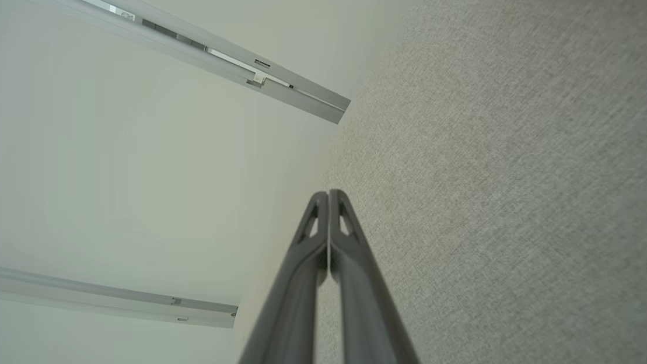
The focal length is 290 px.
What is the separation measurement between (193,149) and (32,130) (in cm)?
39.4

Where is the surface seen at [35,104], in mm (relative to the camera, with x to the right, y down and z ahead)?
(-691, -185, 646)

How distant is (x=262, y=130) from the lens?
757 millimetres

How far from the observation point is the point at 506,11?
0.643ft

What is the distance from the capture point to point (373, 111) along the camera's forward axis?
12.90 inches

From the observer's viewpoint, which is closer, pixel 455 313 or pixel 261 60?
pixel 455 313

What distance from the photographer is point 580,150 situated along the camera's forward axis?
0.440 ft

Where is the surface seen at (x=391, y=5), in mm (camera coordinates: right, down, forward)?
(146, -378, 607)

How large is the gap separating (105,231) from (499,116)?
1118 mm

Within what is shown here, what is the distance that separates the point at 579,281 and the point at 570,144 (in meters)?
0.063

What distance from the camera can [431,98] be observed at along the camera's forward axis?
9.41 inches

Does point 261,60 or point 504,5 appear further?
point 261,60

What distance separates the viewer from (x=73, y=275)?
1.020m

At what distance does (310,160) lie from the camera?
825mm

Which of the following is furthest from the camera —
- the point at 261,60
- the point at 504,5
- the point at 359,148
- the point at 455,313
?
the point at 261,60

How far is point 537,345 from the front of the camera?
13.0 cm

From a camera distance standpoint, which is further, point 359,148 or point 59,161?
point 59,161

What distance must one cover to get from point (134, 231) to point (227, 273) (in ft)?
1.206

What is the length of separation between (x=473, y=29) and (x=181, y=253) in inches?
42.39

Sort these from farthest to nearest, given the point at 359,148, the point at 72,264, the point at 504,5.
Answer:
the point at 72,264 → the point at 359,148 → the point at 504,5

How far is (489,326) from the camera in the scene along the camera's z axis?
0.150m

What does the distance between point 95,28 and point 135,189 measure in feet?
1.433

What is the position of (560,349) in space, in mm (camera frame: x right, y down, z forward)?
(102, 72, 122)
